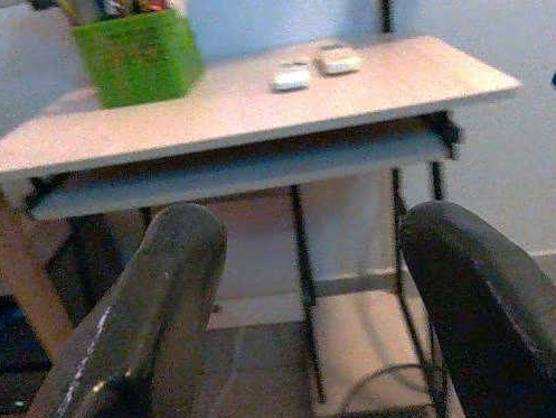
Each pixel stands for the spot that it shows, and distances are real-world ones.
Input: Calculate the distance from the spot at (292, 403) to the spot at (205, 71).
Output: About 67.9 cm
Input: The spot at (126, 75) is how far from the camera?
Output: About 64.1 cm
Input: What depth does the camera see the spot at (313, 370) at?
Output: About 89.4 cm
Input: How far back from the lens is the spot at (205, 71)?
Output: About 76.6 cm
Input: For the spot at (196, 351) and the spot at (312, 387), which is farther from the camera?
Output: The spot at (312, 387)
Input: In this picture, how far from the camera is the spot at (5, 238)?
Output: About 60.4 cm
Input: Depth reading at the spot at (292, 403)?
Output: About 95.5 cm
